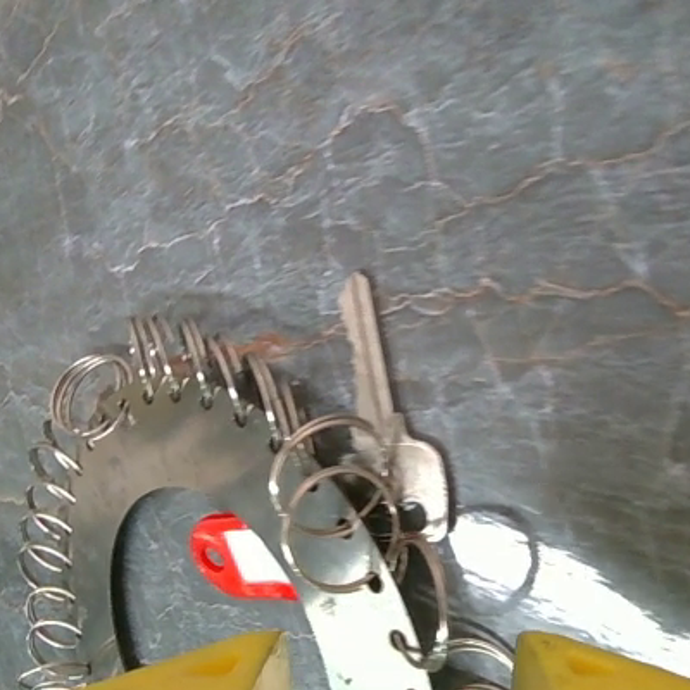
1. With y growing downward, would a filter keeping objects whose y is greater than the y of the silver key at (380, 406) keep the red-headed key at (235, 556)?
yes
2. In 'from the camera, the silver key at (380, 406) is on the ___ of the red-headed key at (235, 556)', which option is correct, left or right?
right
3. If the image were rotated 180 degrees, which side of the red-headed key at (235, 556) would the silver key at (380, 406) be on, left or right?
left
